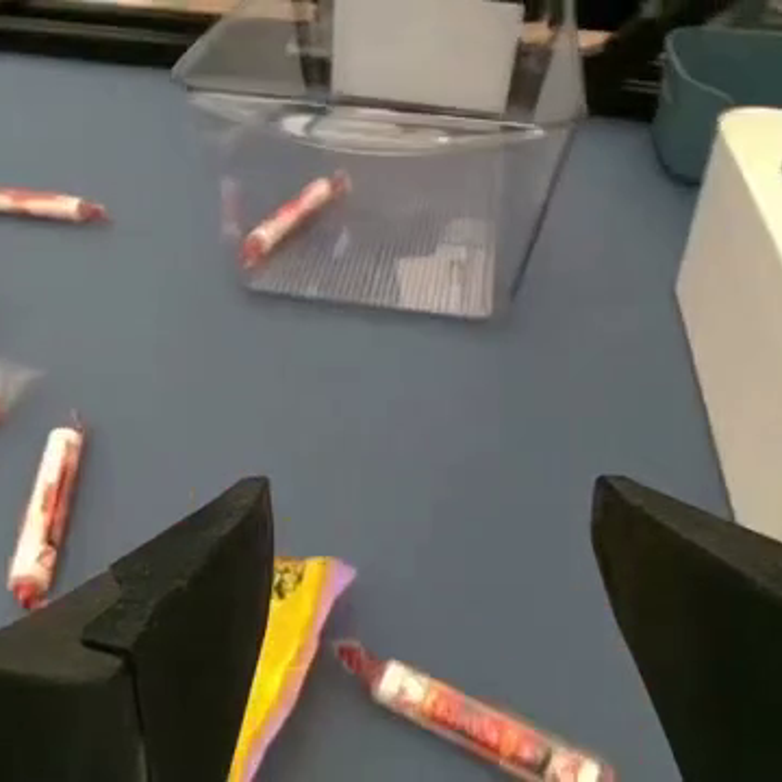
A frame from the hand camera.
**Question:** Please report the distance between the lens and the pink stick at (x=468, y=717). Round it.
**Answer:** about 8 inches

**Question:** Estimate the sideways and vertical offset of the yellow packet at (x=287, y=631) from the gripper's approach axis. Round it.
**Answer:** 1 inch left and 3 inches down

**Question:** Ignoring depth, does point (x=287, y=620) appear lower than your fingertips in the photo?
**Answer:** yes

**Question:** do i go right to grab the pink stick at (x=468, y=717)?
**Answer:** yes

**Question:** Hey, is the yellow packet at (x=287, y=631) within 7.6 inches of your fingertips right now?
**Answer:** yes

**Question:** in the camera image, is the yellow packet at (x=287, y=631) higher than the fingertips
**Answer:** no

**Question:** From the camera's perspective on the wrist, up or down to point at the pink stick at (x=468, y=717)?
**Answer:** down

